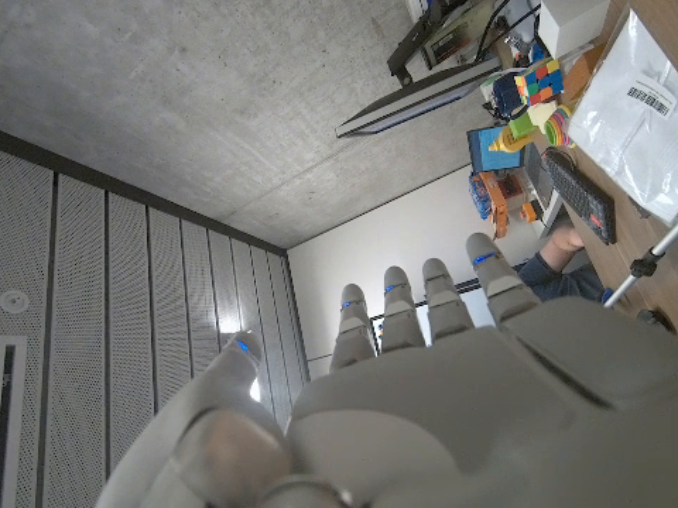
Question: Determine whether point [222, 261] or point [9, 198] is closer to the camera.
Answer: point [9, 198]

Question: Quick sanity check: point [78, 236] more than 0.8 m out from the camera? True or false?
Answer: true

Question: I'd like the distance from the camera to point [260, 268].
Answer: 2.24 m

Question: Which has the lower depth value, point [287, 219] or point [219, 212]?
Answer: point [219, 212]

